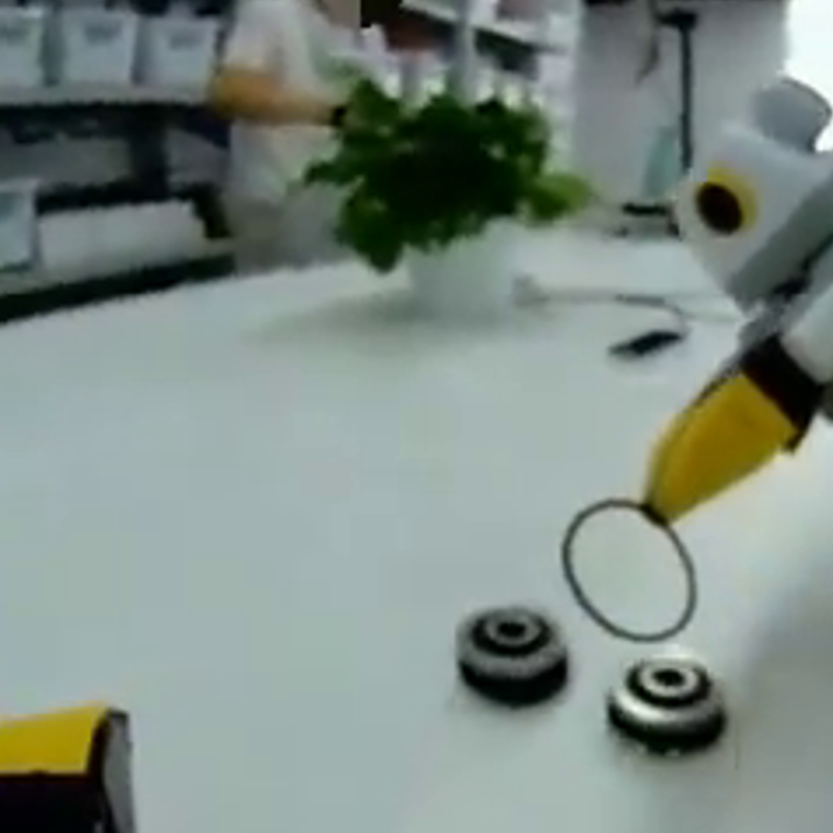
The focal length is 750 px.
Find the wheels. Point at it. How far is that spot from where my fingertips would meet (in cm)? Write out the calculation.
Where the fingertips would meet: at (549, 719), depth: about 11.6 cm
Wheels: at (512, 652), depth: about 26.0 cm
Forward = object depth - fingertip depth = 26.0 - 11.6 = 14.4 cm
Right of the fingertips: about -0.9 cm
Down from the fingertips: about 4.5 cm
Straight-line distance = sqrt(forward^2 + right^2 + down^2) = sqrt(14.4^2 + (-0.9)^2 + 4.5^2) = 15.1 cm
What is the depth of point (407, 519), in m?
0.402
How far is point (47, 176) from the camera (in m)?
2.284
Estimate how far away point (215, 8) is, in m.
2.474
